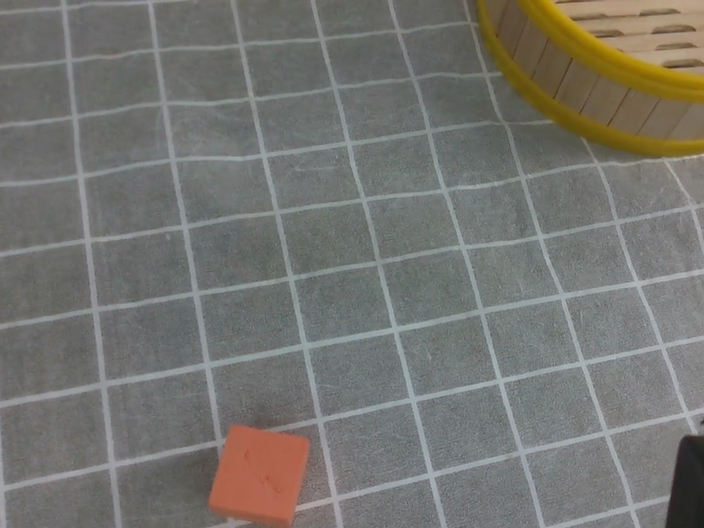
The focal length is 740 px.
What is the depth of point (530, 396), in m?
0.39
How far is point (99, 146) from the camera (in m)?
0.41
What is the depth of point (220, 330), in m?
0.38
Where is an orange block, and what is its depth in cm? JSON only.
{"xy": [258, 476], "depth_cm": 31.8}
